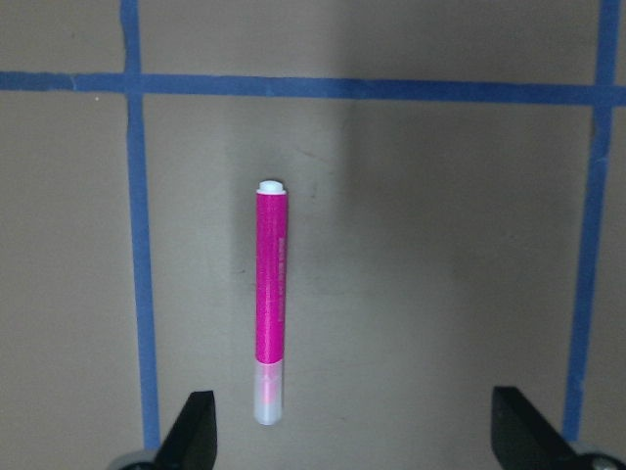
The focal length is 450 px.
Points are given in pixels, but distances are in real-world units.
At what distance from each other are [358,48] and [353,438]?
0.703 feet

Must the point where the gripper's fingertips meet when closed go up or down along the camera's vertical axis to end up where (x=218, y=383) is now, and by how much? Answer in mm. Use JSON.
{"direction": "down", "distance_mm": 27}

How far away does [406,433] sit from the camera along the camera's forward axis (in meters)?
0.262

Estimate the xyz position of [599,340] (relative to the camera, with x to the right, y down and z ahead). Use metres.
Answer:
(0.155, 0.057, 0.248)

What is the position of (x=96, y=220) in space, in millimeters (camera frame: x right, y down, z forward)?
(-119, -9, 247)

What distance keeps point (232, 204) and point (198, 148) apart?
3.4 centimetres

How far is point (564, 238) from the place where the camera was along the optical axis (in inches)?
9.42

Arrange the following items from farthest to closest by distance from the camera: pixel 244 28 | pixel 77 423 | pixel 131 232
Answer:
pixel 77 423, pixel 131 232, pixel 244 28

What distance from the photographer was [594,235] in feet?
0.782

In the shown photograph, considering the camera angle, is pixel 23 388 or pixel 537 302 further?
pixel 23 388

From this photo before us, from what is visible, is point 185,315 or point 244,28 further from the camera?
point 185,315

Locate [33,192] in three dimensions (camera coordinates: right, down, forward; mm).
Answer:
(-152, -24, 245)

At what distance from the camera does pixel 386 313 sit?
0.250 meters

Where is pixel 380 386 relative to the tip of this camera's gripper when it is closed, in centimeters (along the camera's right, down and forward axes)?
(2.4, 2.7, 9.7)

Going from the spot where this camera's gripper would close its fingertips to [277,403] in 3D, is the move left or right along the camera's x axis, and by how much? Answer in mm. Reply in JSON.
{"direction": "left", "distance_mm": 34}

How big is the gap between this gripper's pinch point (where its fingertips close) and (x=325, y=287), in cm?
9.4

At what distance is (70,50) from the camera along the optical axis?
0.758ft

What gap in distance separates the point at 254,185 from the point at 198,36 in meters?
0.079

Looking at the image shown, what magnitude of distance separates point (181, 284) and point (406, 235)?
0.126m

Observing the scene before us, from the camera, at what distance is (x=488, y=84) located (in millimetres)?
227

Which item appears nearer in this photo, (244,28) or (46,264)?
(244,28)

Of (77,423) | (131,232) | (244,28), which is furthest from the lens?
(77,423)

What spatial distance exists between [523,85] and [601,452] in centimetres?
21.5

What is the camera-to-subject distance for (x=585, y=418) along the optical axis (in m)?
0.256

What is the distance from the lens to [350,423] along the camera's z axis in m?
0.262

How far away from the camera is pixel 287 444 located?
0.266m

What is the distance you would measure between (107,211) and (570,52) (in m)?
0.252
